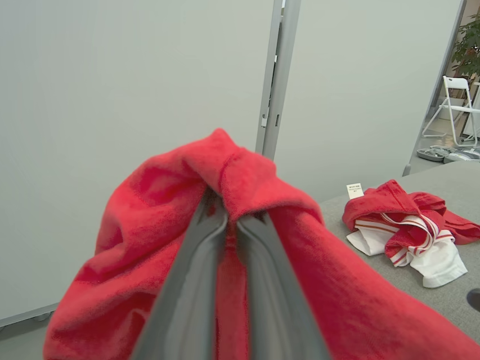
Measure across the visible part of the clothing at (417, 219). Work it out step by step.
Real size ≈ 13.9 cm
Edge pixels: (393, 264), (431, 195)
Apparent size = √((431 - 393)² + (264 - 195)²) = 79 px
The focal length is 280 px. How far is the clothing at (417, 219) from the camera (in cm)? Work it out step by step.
Distance = focal length × real size / apparent size = 280 × 13.9 / 79 = 49.3 cm
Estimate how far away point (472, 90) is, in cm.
327.4
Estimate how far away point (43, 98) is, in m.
0.50
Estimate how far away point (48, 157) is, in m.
0.55
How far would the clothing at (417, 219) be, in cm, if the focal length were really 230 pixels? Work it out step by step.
Distance = focal length × real size / apparent size = 230 × 13.9 / 79 = 40.5 cm
